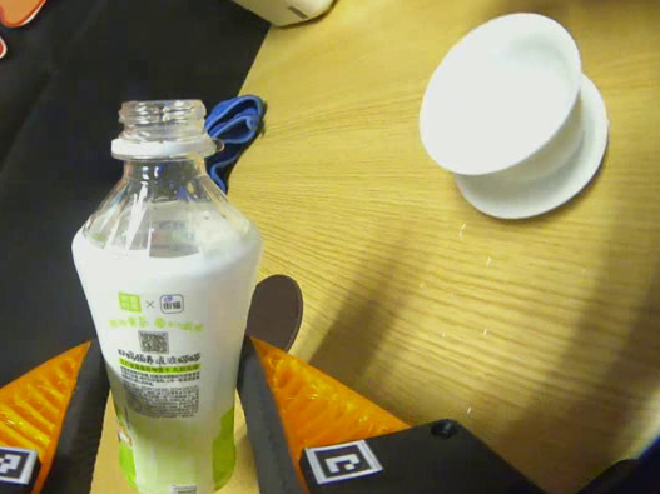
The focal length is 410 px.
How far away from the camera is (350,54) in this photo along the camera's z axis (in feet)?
1.18

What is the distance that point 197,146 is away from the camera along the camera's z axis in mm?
94

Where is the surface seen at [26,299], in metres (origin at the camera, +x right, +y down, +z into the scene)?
(-0.428, 0.110, 0.462)

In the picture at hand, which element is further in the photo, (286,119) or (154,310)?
(286,119)

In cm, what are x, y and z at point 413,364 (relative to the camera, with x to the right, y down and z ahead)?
(4.4, 6.3, 18.3)

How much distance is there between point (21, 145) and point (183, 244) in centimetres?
49.8

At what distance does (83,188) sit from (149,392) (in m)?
0.49

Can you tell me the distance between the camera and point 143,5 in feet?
1.42

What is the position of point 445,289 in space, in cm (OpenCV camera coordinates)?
(5.8, 2.5, 19.2)

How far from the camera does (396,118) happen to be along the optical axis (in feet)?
0.90

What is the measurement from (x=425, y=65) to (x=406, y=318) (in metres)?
0.20

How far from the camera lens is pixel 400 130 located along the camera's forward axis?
0.877ft

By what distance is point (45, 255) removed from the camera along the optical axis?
1.522 feet

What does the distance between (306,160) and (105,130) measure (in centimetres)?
32.5

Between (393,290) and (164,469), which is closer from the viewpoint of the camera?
(164,469)

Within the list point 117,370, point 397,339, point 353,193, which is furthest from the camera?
point 353,193

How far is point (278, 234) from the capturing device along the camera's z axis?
1.085ft

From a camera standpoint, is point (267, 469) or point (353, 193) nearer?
point (267, 469)

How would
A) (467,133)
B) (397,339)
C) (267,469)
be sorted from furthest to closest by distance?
1. (397,339)
2. (467,133)
3. (267,469)

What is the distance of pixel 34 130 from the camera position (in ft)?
1.32

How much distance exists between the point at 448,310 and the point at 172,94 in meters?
0.52

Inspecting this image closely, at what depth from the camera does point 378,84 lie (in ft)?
1.00

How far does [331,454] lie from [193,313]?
54 mm
